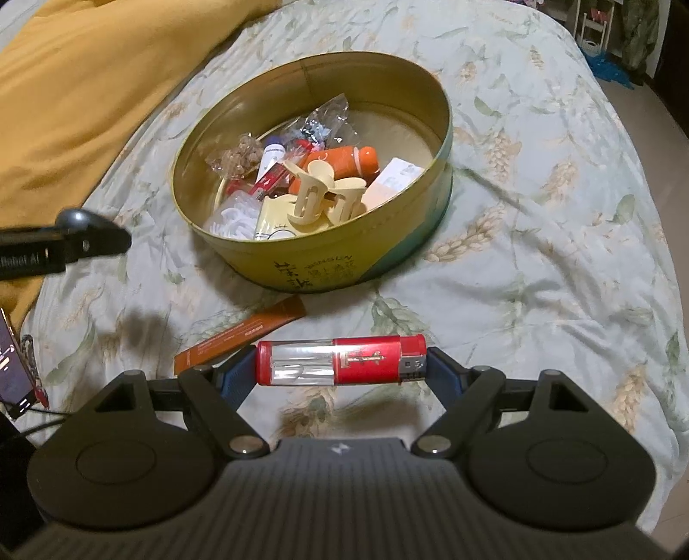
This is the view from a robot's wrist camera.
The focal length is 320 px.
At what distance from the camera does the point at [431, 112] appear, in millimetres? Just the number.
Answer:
297
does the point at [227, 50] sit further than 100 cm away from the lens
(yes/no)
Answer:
no
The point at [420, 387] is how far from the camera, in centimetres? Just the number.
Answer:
21
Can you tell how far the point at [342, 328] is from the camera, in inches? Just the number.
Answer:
10
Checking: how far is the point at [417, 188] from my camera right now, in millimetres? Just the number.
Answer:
206
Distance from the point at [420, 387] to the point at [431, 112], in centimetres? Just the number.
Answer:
27
